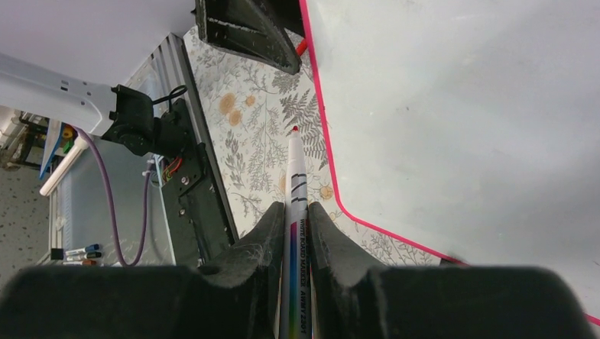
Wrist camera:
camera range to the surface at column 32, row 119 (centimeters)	122
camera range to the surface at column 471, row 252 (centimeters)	29
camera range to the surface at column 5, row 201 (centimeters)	193
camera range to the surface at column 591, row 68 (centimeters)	17
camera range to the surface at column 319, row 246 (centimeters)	9
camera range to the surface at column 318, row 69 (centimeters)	28
